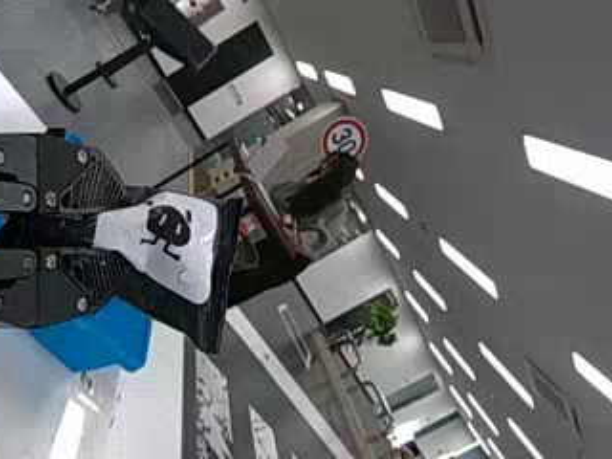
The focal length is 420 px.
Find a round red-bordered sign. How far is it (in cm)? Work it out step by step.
Location: (345, 138)
Edges: (324, 136), (368, 136)
Span in the image = 368 − 324 = 44 px
Physical span ≈ 39.3 cm
Distance = focal length × physical span / span in the image = 420 × 39.3 / 44 = 375.1 cm
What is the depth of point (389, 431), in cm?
707.8
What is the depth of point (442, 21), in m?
2.957
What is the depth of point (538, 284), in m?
3.675
